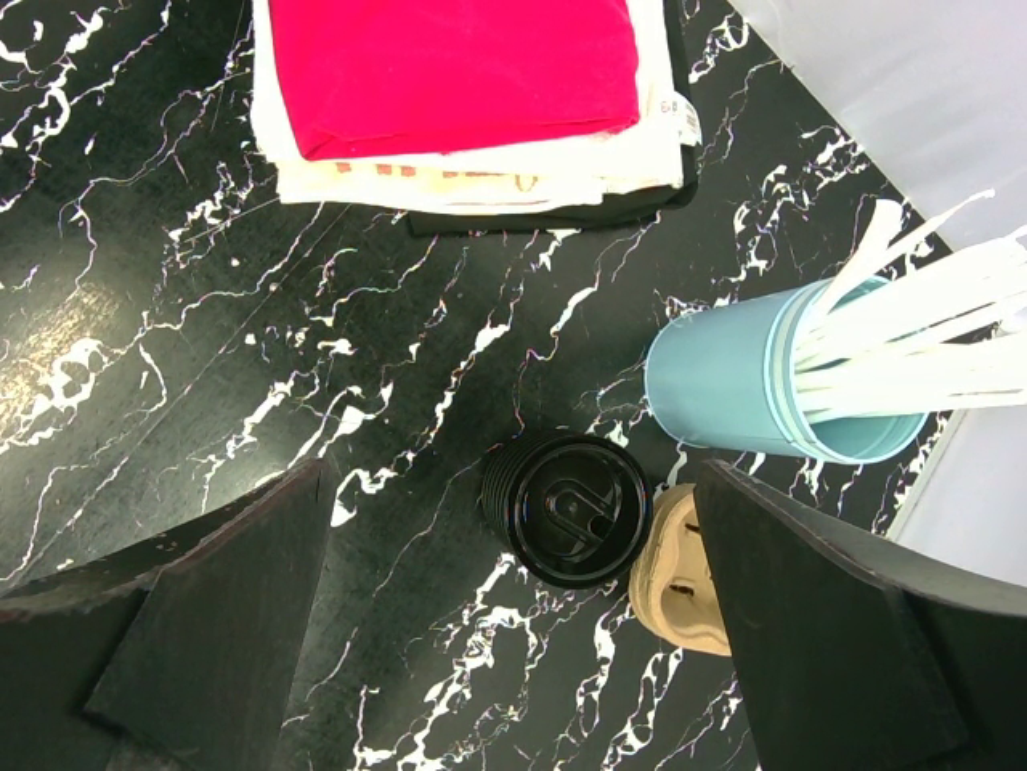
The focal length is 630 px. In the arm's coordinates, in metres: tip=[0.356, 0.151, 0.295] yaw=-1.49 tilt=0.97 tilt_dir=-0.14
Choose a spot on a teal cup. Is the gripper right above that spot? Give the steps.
Teal cup: pixel (722, 362)
Spot straight below the gripper: (387, 449)
Offset right in the picture ≈ 0.194 m
Offset up in the picture ≈ 0.053 m
Picture right, in the arm's axes = (cos(yaw), sin(yaw)) = (cos(-1.49), sin(-1.49)) = (0.081, -0.997)
Picture up, in the arm's axes = (-sin(yaw), cos(yaw)) = (0.997, 0.081)
Move = offset right * picture right + offset up * picture up = 0.194 * (0.081, -0.997) + 0.053 * (0.997, 0.081) = (0.069, -0.189) m
New position = tip + move = (0.356, 0.151) + (0.069, -0.189) = (0.425, -0.038) m
Distance to move = sqrt(0.069^2 + (-0.189)^2) = 0.201 m
Lined up (within 0.02 m)? 0.201 >= 0.02, so no
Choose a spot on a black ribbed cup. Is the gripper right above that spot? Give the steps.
Black ribbed cup: pixel (565, 497)
Spot straight below the gripper: (387, 449)
Offset right in the picture ≈ 0.098 m
Offset up in the picture ≈ -0.028 m
Picture right, in the arm's axes = (cos(yaw), sin(yaw)) = (cos(-1.49), sin(-1.49)) = (0.081, -0.997)
Picture up, in the arm's axes = (-sin(yaw), cos(yaw)) = (0.997, 0.081)
Move = offset right * picture right + offset up * picture up = 0.098 * (0.081, -0.997) + (-0.028) * (0.997, 0.081) = (-0.020, -0.100) m
New position = tip + move = (0.356, 0.151) + (-0.020, -0.100) = (0.336, 0.051) m
Distance to move = sqrt((-0.020)^2 + (-0.100)^2) = 0.102 m
Lined up (within 0.02 m)? 0.102 >= 0.02, so no
